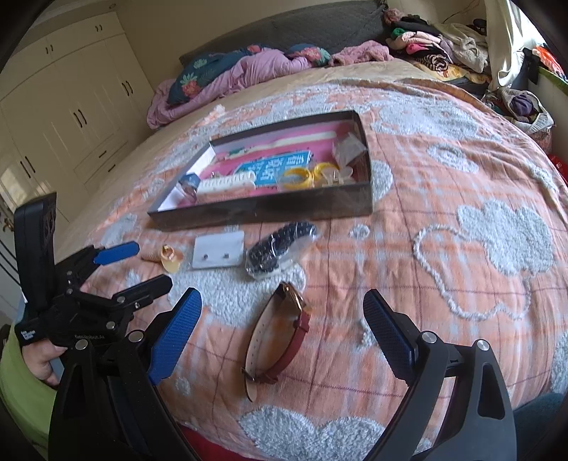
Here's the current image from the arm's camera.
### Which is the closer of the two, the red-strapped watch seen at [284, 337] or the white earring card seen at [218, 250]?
It's the red-strapped watch.

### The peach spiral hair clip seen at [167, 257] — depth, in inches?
Depth: 9.5 in.

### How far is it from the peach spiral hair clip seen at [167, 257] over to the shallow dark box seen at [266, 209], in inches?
Roughly 5.4 in in a straight line.

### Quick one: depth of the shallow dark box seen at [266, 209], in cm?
I'd say 22.6 cm.

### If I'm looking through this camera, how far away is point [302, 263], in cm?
It's roughly 20.0 cm from the lens.

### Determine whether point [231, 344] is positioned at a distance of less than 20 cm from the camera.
Yes

